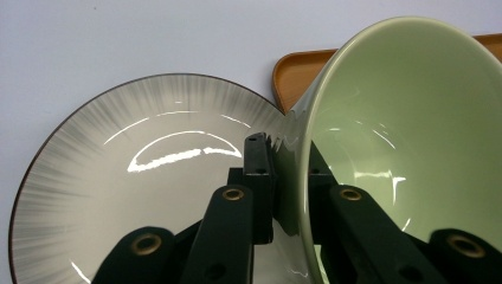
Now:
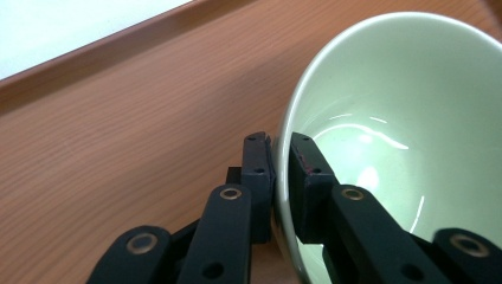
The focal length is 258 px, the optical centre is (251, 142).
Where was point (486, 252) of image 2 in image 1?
on the gripper
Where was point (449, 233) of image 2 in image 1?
on the gripper
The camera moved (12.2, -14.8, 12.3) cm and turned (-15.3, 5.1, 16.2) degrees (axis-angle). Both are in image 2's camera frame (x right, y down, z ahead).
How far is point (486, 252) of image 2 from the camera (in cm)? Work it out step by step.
Match in image 1: it moves with the camera, so can't triangulate
Depth: about 5.2 cm
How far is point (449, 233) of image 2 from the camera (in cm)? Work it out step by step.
Match in image 1: it moves with the camera, so can't triangulate
Depth: about 5.7 cm
